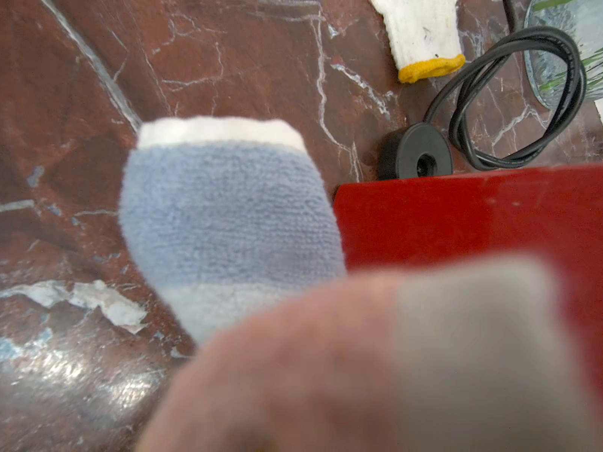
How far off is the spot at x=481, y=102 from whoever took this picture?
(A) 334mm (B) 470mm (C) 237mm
(C) 237mm

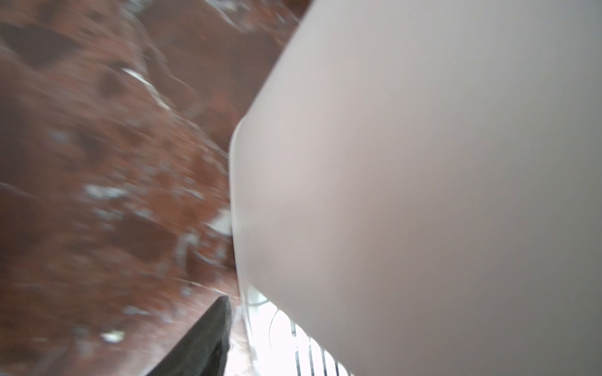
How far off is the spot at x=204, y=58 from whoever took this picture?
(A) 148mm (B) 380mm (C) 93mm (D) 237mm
(A) 148mm

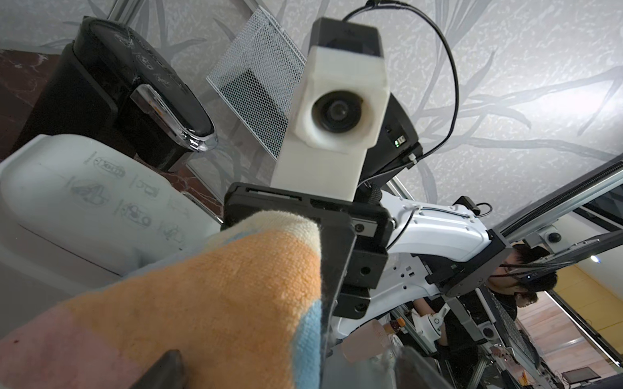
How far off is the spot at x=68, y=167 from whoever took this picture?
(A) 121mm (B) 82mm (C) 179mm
(C) 179mm

